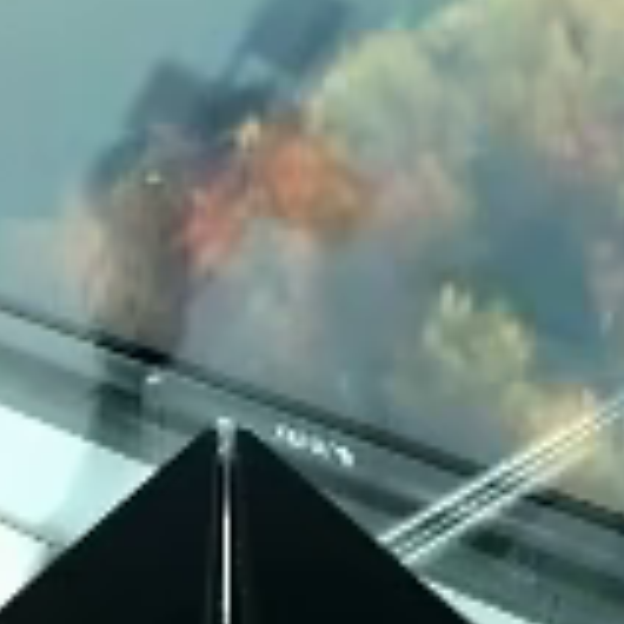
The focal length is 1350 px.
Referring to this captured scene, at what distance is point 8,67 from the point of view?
443mm

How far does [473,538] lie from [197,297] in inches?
4.40

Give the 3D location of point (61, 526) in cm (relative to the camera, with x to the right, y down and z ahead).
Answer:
(-8.6, 7.4, 45.8)

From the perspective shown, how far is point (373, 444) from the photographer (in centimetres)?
39.1

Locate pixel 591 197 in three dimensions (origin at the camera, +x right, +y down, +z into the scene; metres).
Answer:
(0.069, -0.029, 0.341)

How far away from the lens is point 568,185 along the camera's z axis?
344mm

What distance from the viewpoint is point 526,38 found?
343mm

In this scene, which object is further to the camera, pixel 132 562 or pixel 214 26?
pixel 214 26

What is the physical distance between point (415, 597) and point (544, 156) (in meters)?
0.214

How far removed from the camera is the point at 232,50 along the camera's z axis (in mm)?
392

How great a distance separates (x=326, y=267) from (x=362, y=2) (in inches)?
2.96

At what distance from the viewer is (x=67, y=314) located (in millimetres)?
449

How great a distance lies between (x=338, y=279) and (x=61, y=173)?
110 millimetres

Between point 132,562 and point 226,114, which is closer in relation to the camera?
point 132,562

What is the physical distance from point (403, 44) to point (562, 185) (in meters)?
0.058

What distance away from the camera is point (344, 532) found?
6.58 inches

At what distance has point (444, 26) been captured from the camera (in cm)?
35.4

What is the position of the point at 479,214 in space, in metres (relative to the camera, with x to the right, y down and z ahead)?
(0.044, -0.026, 0.359)

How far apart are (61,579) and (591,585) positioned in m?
0.235

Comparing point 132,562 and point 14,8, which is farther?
point 14,8

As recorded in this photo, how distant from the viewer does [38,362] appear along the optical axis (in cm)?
45.7
